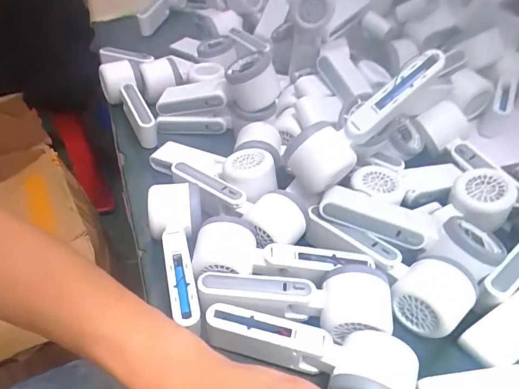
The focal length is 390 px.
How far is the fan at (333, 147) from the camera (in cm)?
38.5
